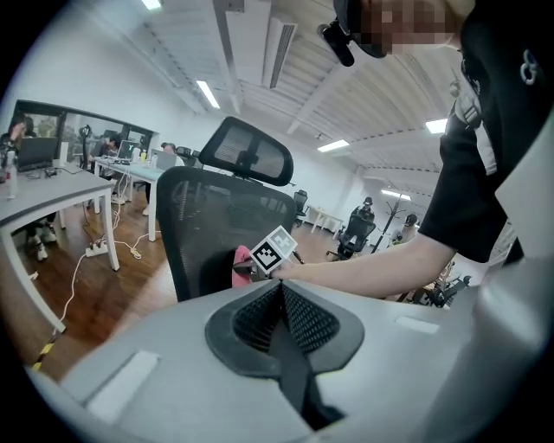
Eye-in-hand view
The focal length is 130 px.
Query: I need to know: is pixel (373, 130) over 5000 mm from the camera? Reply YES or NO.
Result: NO
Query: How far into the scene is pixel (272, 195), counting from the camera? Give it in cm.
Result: 46.1 cm or so.
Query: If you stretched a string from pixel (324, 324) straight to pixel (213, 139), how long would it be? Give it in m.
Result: Estimated: 0.384 m.
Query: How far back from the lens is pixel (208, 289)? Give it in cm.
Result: It's 31.3 cm away.
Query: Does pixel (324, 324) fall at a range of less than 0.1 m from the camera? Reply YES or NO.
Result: YES
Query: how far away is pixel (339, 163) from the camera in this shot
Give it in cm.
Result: Maybe 391.6 cm.
